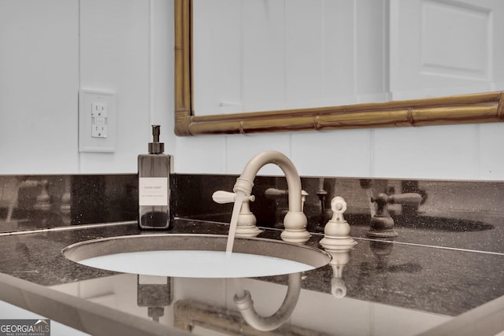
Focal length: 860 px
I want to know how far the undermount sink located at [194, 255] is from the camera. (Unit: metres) About 1.5 m
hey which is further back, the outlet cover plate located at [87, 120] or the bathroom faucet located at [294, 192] The outlet cover plate
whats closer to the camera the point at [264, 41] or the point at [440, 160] The point at [440, 160]
